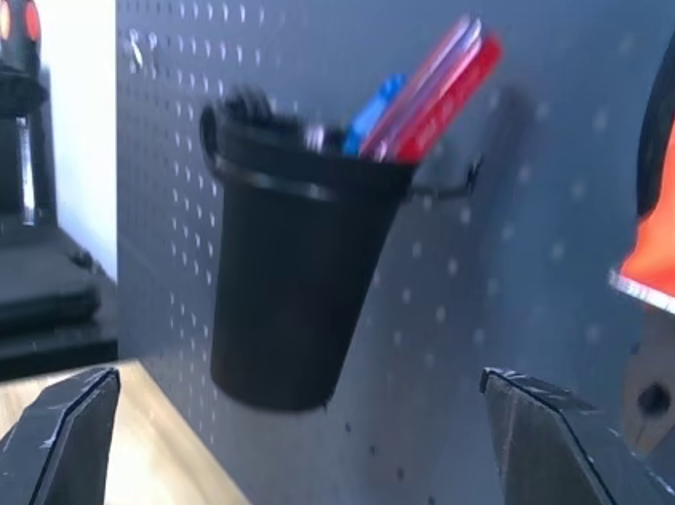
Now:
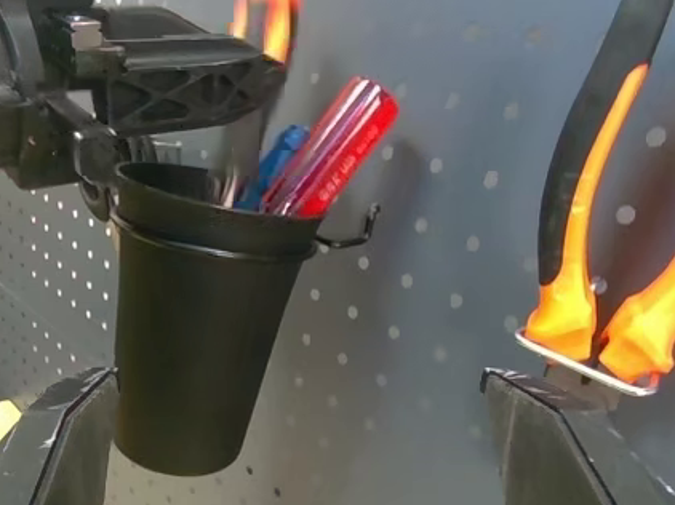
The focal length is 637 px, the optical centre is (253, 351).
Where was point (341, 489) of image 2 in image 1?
[435, 447]
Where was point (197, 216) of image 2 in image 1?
[290, 157]
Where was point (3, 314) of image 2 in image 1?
[136, 280]
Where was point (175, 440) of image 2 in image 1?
[266, 377]
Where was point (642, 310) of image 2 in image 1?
out of view
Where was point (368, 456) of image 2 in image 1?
[463, 413]
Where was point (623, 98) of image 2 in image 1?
out of view
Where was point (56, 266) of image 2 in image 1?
[183, 232]
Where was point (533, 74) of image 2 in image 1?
[651, 2]
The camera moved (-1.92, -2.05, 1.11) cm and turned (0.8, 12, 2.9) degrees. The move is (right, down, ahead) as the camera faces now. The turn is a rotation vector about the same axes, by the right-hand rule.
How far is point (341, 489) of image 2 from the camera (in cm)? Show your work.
In image 1: (435, 447)
Lens distortion: small
With the camera's turn undone = (435, 447) rotated by (-0.8, -12, -2.9) degrees = (302, 447)
Disparity in y = 447 − 489 = -42 px
Pixels from centre = 447 − 351 = 96 px
Depth = (focal length × move down − pixels from centre × move ahead) / disparity = (637 × (-2.05) − 96 × 1.11) / (-42) = (-1305.85 − 106.56) / (-42) = -1412.41 / (-42) = 33.6 cm
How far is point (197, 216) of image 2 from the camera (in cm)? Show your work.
In image 1: (290, 157)
Lens distortion: small
With the camera's turn undone = (290, 157) rotated by (-0.8, -12, -2.9) degrees = (146, 166)
Disparity in x = 146 − 197 = -51 px
Pixels from centre = 146 − 253 = -107 px
Depth = (focal length × move right − pixels from centre × move ahead) / disparity = (637 × (-1.92) − (-107) × 1.11) / (-51) = (-1223.04 − (-118.77)) / (-51) = -1104.27 / (-51) = 21.7 cm
